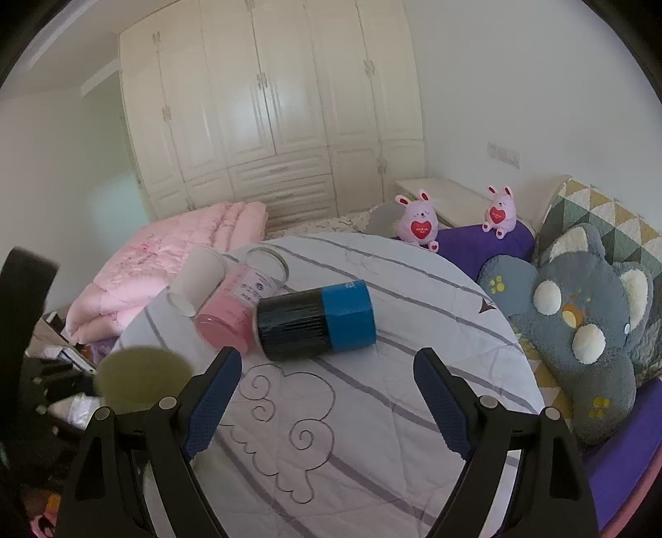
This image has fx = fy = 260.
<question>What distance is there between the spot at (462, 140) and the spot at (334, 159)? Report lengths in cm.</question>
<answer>97.1 cm</answer>
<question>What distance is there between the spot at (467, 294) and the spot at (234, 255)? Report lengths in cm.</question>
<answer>39.8 cm</answer>
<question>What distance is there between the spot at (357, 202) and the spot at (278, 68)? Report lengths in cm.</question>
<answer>127.9 cm</answer>
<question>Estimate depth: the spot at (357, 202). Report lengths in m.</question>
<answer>2.024 m</answer>
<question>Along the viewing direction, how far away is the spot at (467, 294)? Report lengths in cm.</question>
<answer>28.7 cm</answer>
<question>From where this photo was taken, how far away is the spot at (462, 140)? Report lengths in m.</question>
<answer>1.261 m</answer>
